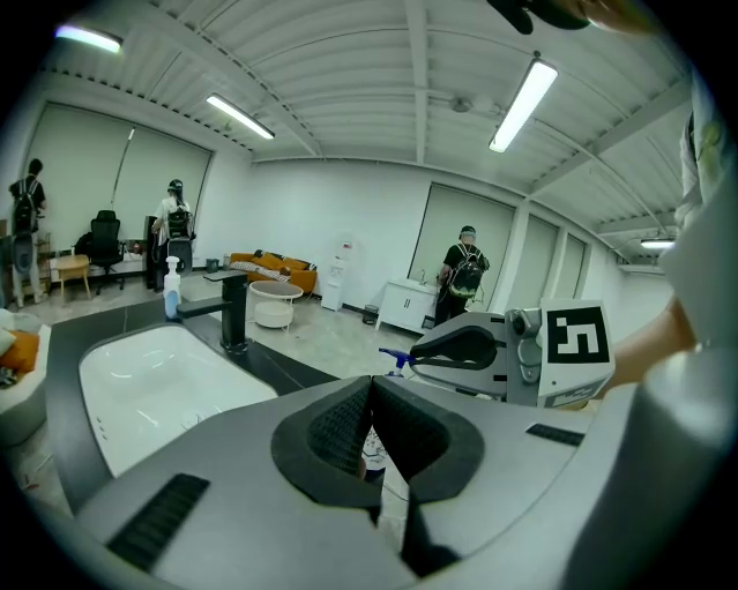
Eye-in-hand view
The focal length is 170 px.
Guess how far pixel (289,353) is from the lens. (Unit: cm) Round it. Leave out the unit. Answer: 161
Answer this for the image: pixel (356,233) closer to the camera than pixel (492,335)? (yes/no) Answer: No.
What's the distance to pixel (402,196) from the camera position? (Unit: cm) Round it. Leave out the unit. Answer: 289
